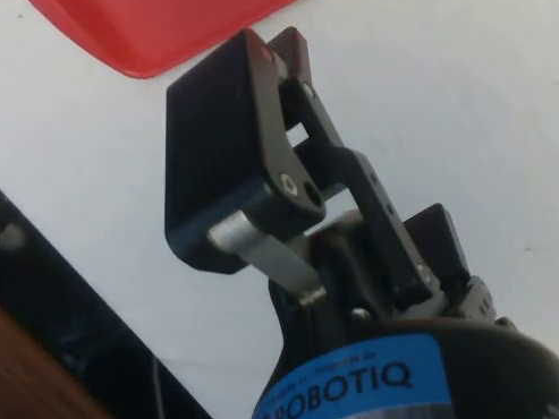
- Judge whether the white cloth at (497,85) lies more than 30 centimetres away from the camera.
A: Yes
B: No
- A
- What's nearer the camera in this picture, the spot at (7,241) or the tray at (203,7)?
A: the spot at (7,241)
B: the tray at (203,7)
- B
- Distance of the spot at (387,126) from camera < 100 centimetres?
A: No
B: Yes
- B
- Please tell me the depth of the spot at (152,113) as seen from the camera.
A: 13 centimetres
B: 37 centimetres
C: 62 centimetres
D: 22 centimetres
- C
